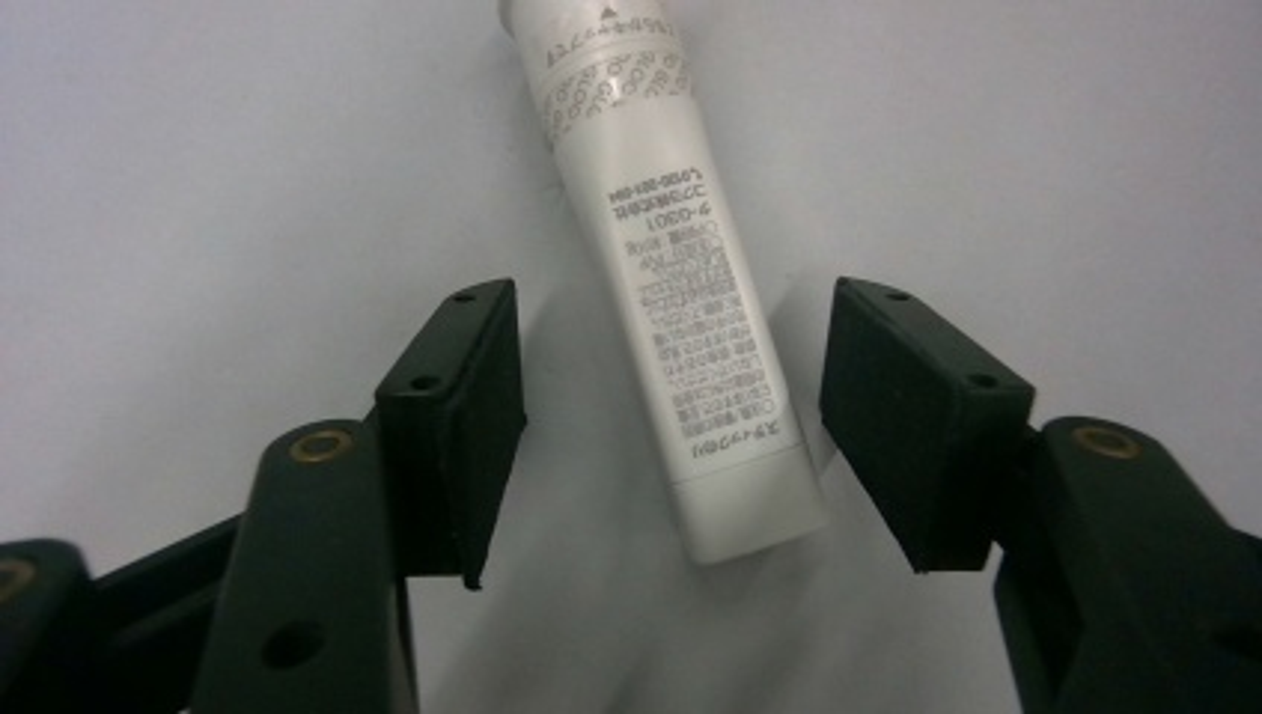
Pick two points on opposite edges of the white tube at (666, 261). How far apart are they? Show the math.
Real size ≈ 1.8 cm
Edge pixels: (612, 281), (736, 238)
Apparent size = sqrt((736 - 612)^2 + (281 - 238)^2) = 131 px
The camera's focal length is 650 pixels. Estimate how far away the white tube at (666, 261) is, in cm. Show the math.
Depth = focal length * real size / apparent size = 650 * 1.8 / 131 = 8.9 cm
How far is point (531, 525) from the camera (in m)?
0.104
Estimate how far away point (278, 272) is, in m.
0.109
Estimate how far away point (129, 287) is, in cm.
10.8
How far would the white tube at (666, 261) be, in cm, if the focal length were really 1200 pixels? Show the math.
Depth = focal length * real size / apparent size = 1200 * 1.8 / 131 = 16.5 cm
